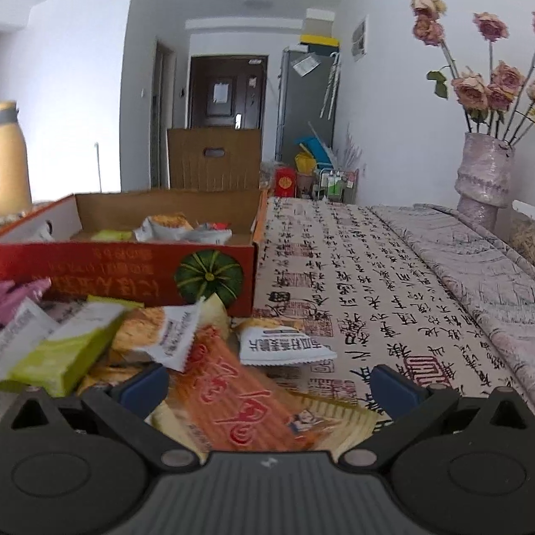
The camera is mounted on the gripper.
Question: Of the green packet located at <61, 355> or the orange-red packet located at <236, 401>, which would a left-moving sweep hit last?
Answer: the green packet

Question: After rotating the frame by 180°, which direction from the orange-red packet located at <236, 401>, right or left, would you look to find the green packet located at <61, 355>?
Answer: right

